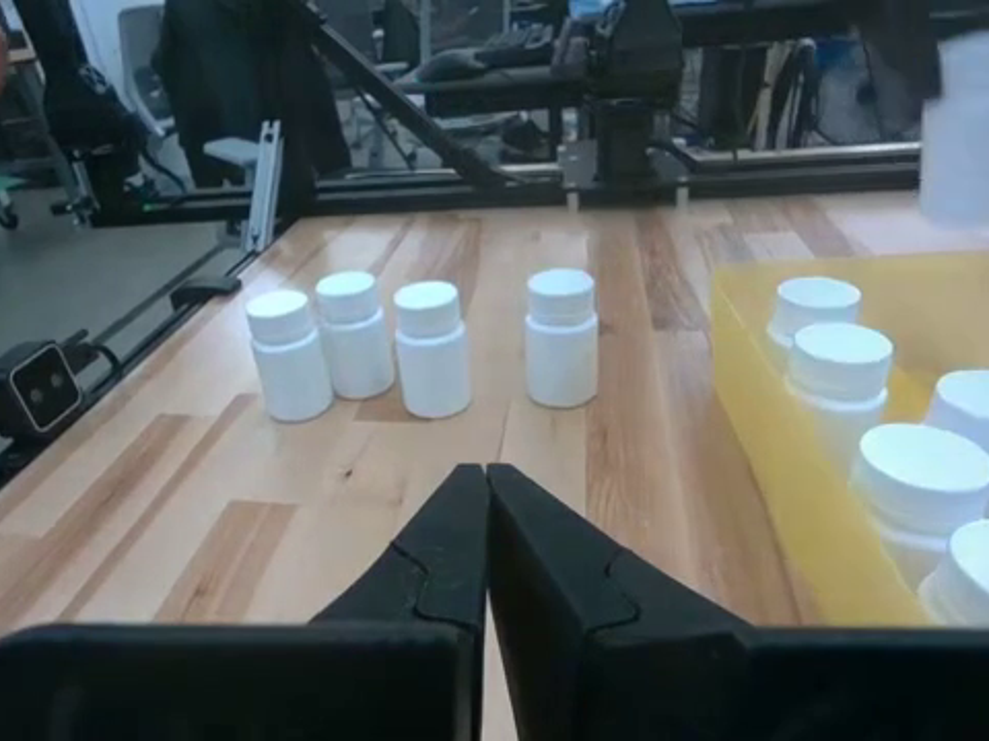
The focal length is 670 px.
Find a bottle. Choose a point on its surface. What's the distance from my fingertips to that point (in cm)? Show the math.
Where the fingertips would meet: pixel (489, 488), depth ≈ 10.9 cm
Bottle: pixel (563, 289), depth ≈ 35.2 cm
Ahead = object depth − fingertip depth = 35.2 − 10.9 = 24.3 cm
Right of the fingertips ≈ 6.3 cm
Down from the fingertips ≈ -6.3 cm
Straight-line distance = √(ahead² + right² + down²) = √(24.3² + 6.3² + (-6.3)²) = 25.9 cm
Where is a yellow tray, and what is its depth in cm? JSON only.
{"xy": [975, 309], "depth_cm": 35.0}
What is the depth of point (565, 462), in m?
0.34
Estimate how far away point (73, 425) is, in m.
0.42
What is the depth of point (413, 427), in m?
0.38
